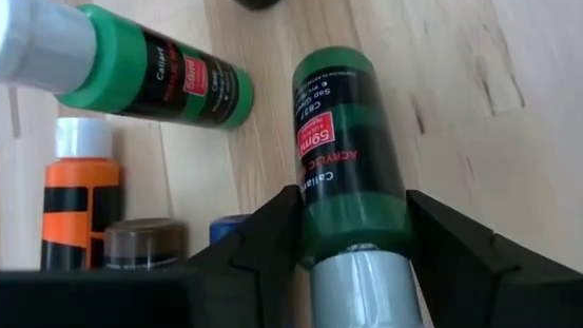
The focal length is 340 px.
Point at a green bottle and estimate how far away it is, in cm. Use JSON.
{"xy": [79, 53], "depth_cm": 9.5}
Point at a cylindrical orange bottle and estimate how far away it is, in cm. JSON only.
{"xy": [83, 201], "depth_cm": 17.7}
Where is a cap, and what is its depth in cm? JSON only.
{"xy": [39, 32], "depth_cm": 8.7}
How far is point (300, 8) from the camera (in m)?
0.164
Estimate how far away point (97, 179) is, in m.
0.182
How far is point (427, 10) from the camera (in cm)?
14.1
